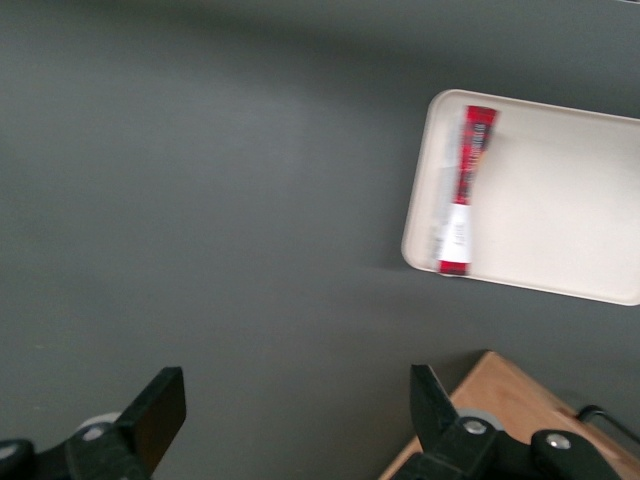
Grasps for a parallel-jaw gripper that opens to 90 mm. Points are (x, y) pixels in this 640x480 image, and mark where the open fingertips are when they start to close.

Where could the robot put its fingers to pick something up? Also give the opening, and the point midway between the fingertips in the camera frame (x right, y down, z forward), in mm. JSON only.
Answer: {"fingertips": [[432, 198], [476, 192]], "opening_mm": 56, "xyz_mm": [171, -64, 501]}

